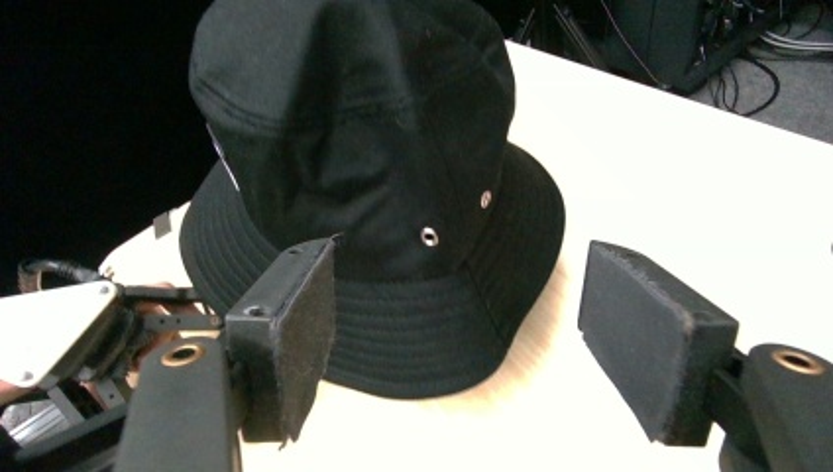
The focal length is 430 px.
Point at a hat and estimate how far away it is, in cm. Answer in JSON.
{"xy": [354, 91], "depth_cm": 18.2}
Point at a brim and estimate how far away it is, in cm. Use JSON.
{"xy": [427, 331], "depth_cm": 22.0}
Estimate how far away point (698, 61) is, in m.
1.26
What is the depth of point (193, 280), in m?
0.28
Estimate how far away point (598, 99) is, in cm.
44.2
